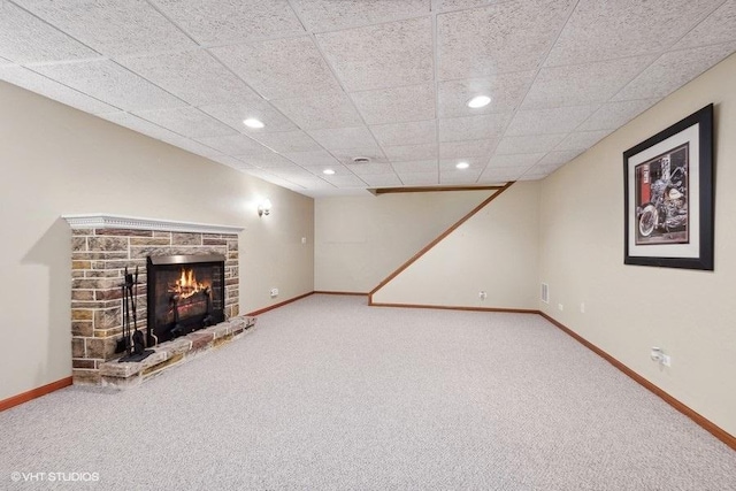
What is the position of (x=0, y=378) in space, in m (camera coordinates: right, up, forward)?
(-2.70, -0.98, 2.26)

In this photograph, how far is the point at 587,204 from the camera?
12.5ft

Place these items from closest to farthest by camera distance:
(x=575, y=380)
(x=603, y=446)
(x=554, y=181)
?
(x=603, y=446) < (x=575, y=380) < (x=554, y=181)

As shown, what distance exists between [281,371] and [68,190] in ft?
8.16

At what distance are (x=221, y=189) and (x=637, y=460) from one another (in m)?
5.06

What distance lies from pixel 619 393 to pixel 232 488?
2949 mm

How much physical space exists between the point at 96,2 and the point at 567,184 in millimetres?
5071

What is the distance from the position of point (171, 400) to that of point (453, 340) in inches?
122

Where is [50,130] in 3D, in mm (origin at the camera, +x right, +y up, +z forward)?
(-2641, 955, 2551)

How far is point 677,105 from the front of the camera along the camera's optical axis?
2.34 meters

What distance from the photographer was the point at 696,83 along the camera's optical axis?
2164mm

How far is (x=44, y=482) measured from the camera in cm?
159

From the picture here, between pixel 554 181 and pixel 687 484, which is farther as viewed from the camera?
pixel 554 181

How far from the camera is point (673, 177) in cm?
238

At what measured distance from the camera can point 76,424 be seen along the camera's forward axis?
2.11 meters

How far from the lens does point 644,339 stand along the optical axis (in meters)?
2.72

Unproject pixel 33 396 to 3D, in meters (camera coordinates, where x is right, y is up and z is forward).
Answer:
(-2.66, -1.20, 2.44)

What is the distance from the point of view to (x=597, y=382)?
9.09 feet

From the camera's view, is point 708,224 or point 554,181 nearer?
point 708,224

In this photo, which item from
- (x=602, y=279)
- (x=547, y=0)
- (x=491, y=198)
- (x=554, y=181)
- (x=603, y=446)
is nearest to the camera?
(x=547, y=0)

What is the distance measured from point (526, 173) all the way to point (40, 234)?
5.87m

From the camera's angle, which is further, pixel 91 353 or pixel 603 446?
pixel 91 353

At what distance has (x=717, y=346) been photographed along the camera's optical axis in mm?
2008
